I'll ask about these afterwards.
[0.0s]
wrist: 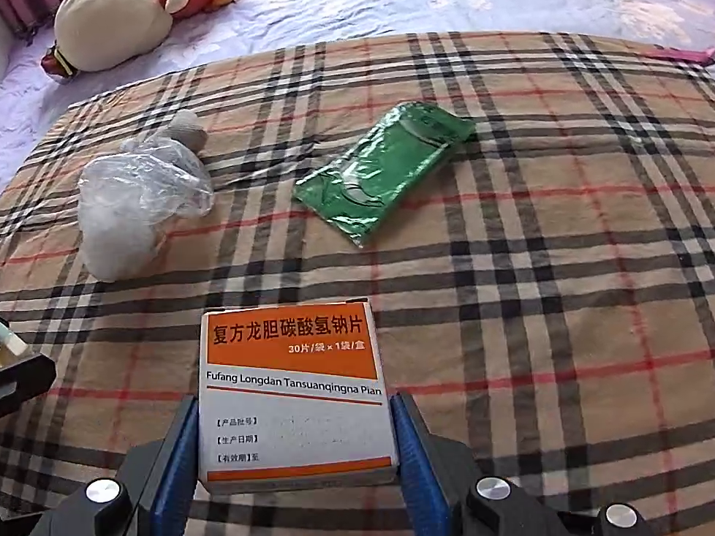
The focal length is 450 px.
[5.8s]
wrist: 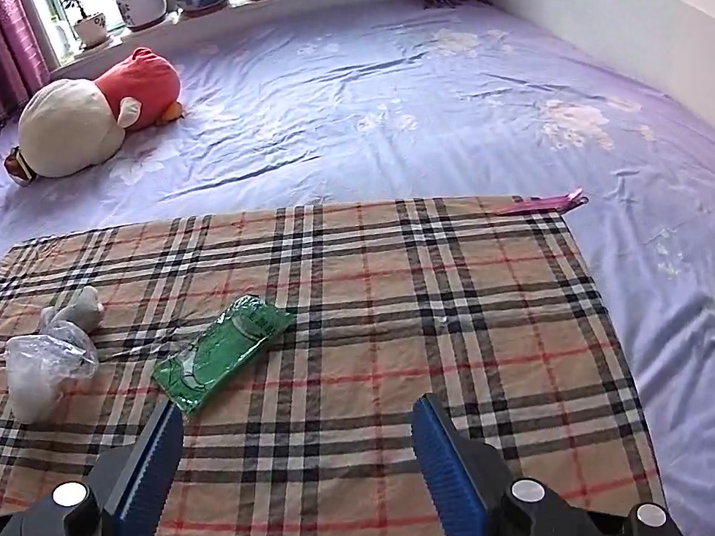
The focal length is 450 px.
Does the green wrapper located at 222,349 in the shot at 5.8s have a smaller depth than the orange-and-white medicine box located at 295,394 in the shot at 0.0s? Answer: no
